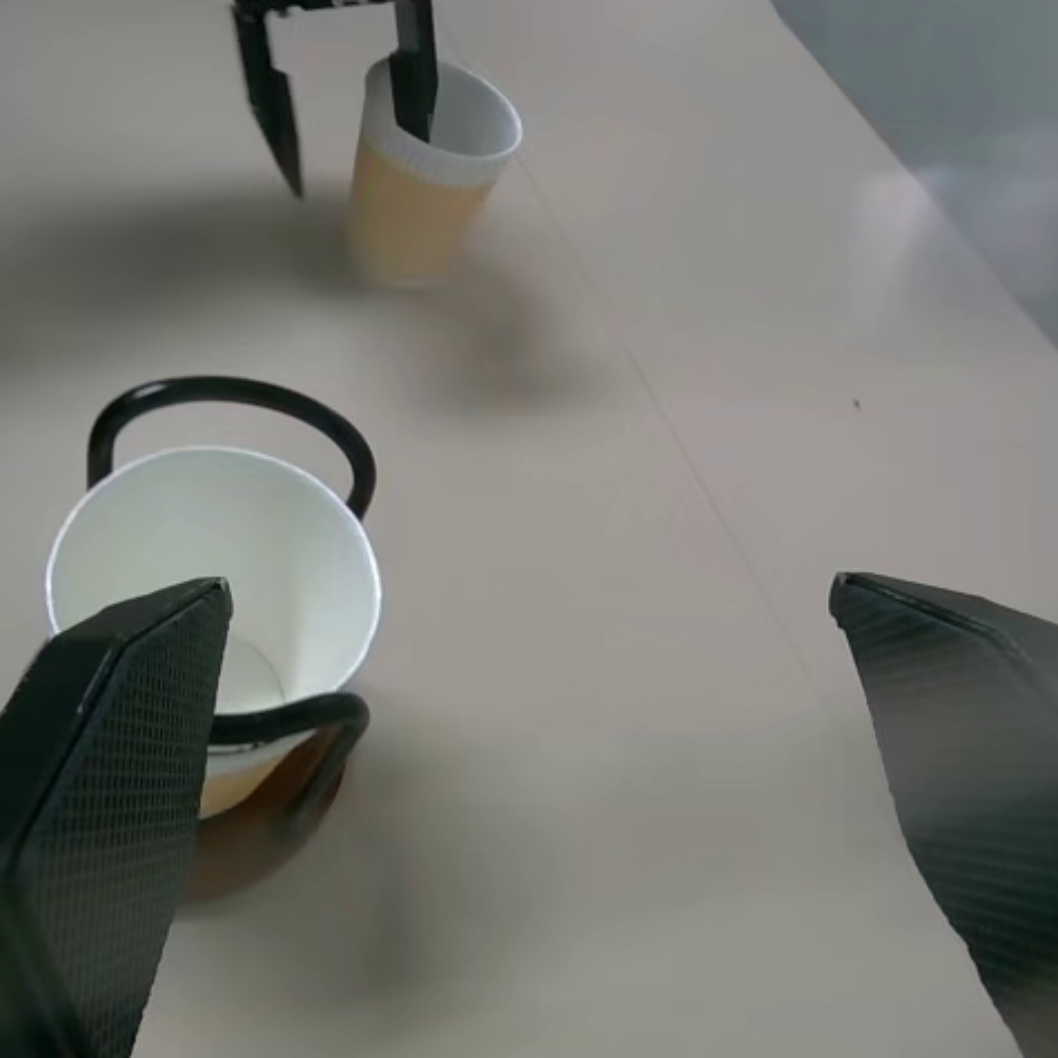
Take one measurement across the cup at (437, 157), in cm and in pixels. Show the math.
Actual size ~ 9.5 cm
Endpoints: (421, 284), (449, 65)
Size in the image = sqrt((449 - 421)**2 + (284 - 65)**2) = 221 px
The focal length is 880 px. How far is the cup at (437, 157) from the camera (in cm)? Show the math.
Distance from the camera = focal length * actual size / size in the image = 880 * 9.5 / 221 = 37.8 cm
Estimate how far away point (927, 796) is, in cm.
8.3
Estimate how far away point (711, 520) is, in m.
0.407
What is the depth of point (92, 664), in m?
0.074
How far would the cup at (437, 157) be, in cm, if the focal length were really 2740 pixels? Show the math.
Distance from the camera = focal length * actual size / size in the image = 2740 * 9.5 / 221 = 117.8 cm
